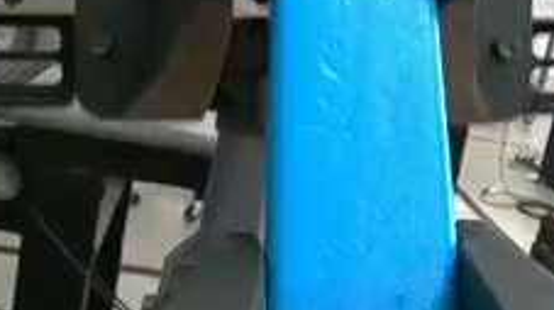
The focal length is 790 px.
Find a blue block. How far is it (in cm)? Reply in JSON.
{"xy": [362, 208], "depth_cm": 10.1}
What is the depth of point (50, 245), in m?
0.820
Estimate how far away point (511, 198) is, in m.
4.343
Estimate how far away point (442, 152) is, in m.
0.105
